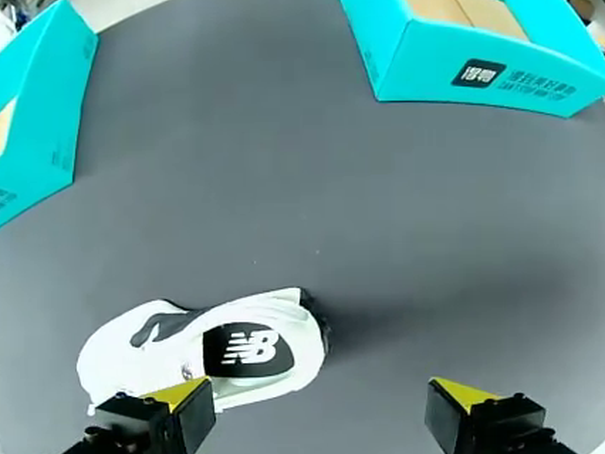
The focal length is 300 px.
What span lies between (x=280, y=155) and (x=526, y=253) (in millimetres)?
327

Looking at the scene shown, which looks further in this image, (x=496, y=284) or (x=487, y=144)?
(x=487, y=144)

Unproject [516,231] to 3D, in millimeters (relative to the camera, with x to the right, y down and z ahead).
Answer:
(269, -4, 309)

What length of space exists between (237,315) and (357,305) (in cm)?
13.1

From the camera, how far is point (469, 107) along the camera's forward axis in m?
0.34

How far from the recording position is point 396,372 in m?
0.29

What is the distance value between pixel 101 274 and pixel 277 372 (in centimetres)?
24.9

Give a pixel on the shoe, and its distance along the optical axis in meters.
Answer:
[199, 351], 0.214 meters

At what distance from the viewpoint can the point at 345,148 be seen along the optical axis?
1.067 ft

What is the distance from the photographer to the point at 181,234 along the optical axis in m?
0.31

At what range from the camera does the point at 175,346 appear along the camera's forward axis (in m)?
0.21

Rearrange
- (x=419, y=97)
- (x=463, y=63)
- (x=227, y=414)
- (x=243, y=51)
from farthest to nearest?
(x=243, y=51) > (x=419, y=97) > (x=227, y=414) > (x=463, y=63)

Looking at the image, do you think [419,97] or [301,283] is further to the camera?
[419,97]

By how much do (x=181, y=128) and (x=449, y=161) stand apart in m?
0.32

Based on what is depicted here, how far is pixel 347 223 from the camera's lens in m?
0.31

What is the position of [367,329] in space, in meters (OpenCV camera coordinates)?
(0.068, 0.107, 0.294)

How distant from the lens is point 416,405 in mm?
278

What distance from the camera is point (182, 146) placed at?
33.0 centimetres
